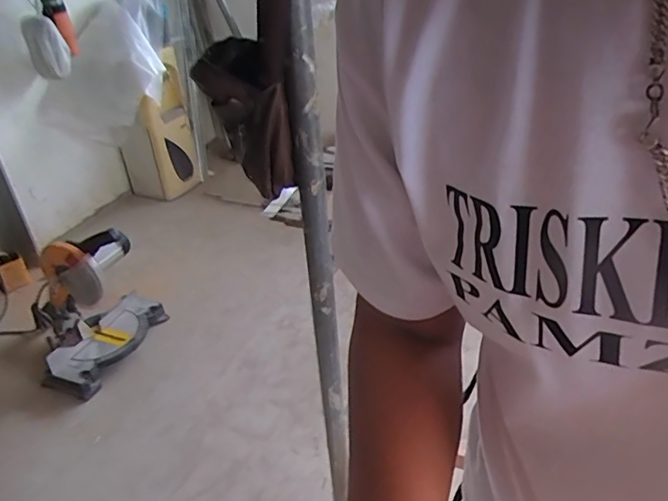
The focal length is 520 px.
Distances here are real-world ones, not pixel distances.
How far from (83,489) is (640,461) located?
1617 mm

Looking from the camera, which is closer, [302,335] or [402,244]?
[402,244]

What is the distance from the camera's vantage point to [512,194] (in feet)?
0.759

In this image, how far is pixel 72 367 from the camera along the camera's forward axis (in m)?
1.801

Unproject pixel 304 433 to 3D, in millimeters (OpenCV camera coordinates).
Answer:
(-91, 570, 1620)

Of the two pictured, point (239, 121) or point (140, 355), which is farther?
point (140, 355)

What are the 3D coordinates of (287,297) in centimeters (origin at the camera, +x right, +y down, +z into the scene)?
(-20.0, 20.3, 224.3)

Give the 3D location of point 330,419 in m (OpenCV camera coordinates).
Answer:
(-0.006, 0.341, 1.046)

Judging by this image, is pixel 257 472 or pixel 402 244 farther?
pixel 257 472

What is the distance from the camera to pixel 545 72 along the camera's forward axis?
20.5 centimetres

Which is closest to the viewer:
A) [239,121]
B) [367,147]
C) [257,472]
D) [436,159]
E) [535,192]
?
[535,192]

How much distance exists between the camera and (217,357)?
1890 mm

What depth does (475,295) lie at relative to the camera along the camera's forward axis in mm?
281

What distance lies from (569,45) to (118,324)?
2.067 metres

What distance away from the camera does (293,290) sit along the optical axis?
7.445 feet

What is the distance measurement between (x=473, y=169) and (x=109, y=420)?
67.34 inches

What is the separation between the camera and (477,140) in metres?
0.238

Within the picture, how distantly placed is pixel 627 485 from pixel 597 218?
0.449ft

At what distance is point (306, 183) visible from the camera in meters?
0.772

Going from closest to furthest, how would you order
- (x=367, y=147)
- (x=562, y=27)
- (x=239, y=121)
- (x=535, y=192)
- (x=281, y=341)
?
(x=562, y=27), (x=535, y=192), (x=367, y=147), (x=239, y=121), (x=281, y=341)

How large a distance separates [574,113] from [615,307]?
8.3 centimetres

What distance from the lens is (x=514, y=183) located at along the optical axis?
22.9cm

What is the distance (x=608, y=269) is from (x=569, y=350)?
46 millimetres
